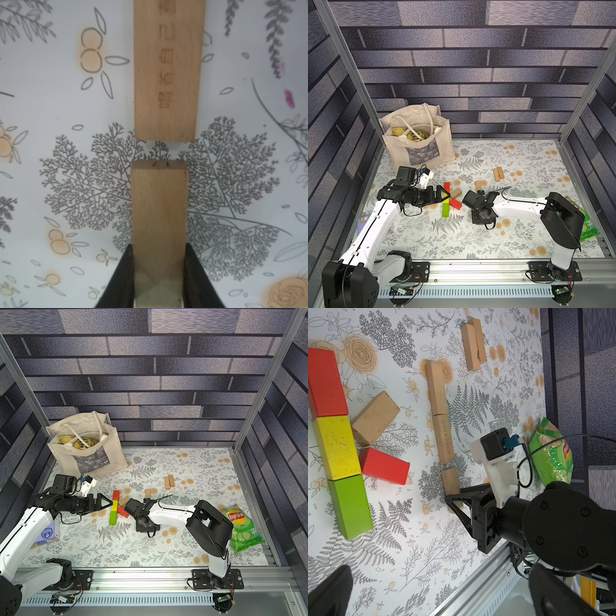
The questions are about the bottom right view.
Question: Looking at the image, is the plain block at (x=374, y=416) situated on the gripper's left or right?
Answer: Left

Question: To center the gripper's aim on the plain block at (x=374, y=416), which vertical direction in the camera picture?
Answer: Up

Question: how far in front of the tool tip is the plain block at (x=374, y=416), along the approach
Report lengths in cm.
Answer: 15.1 cm

